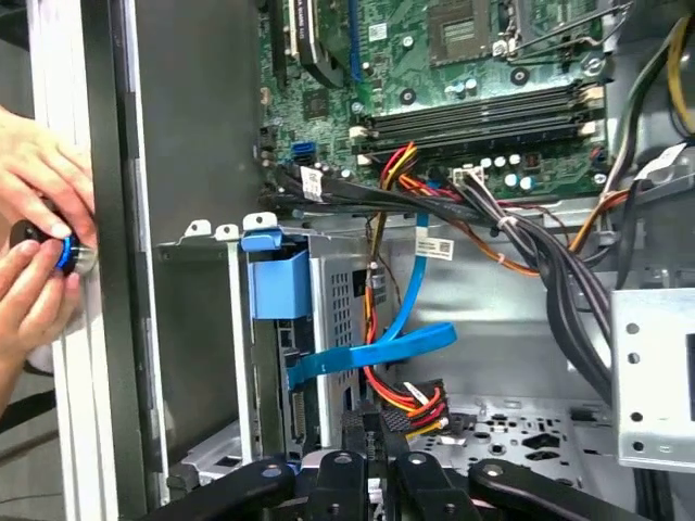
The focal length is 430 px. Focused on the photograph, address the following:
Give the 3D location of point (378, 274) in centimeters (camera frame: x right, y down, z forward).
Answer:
(2.2, 0.6, 27.8)

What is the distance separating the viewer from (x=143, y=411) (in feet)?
0.672

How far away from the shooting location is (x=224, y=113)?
0.295 meters

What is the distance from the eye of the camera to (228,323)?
296mm

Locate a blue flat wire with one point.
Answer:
(375, 350)

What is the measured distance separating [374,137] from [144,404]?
223mm

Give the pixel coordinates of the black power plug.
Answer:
[431,390]

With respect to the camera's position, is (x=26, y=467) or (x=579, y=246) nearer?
(x=579, y=246)

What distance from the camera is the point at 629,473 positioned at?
0.210m

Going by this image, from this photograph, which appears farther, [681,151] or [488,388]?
[488,388]

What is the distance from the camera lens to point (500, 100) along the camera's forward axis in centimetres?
28.1

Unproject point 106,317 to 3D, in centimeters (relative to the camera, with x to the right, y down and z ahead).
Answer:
(-11.4, 2.5, 20.5)

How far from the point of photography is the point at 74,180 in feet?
1.352

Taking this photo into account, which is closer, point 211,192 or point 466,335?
point 211,192

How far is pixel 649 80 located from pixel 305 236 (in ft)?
0.745

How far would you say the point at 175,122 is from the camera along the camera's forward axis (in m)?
0.235

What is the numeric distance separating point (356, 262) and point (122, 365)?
133 millimetres

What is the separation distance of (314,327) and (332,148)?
6.86 inches

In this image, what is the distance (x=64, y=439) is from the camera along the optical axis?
1.545 ft
